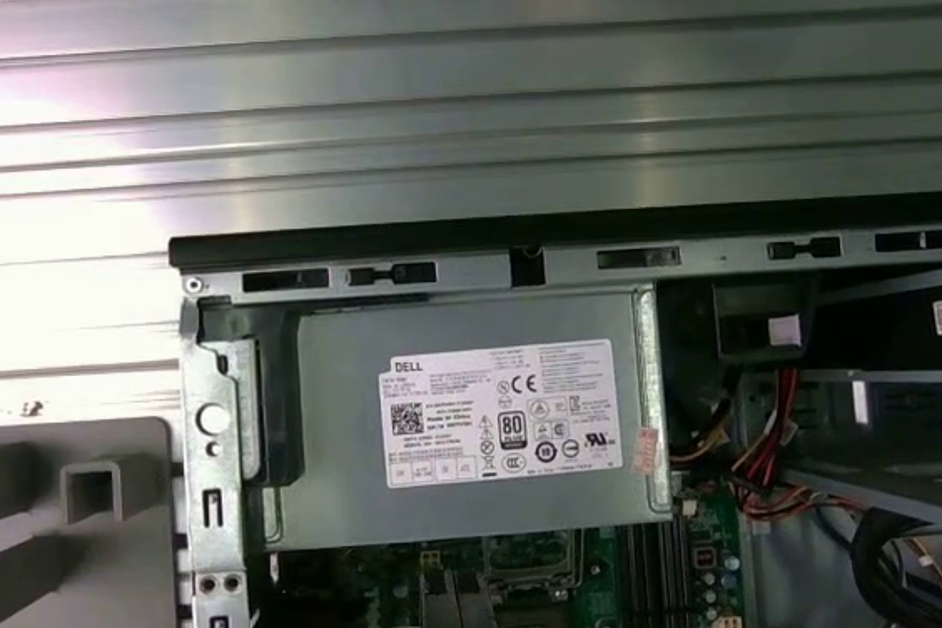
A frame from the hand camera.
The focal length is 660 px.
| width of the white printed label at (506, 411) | 4.2 centimetres |
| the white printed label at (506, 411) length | 7.7 centimetres |
